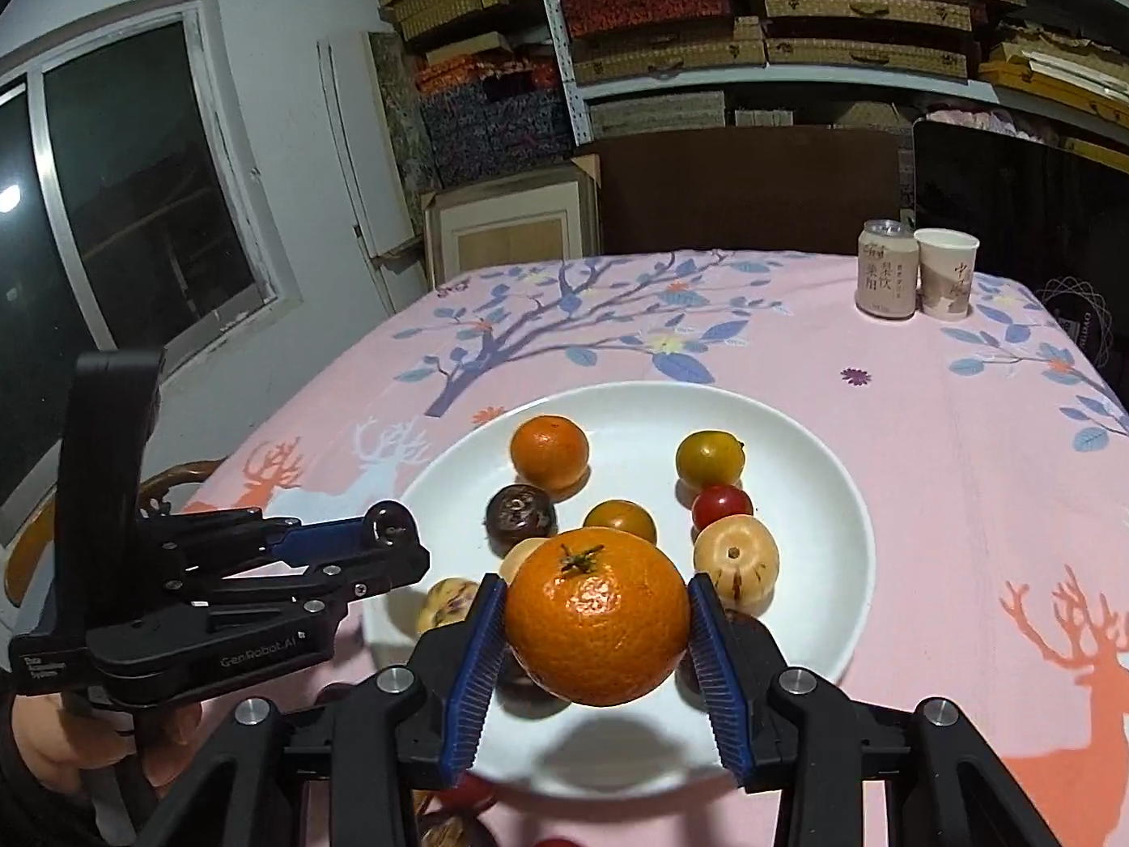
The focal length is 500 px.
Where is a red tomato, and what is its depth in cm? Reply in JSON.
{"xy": [715, 502], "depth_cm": 24.4}
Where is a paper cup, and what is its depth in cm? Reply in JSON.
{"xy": [948, 253], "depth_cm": 36.5}
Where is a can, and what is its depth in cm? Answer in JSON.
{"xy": [885, 250], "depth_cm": 39.0}
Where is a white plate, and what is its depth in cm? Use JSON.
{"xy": [643, 746], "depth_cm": 17.9}
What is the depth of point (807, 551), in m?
0.23
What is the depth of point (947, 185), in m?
0.83
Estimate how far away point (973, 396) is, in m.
0.31
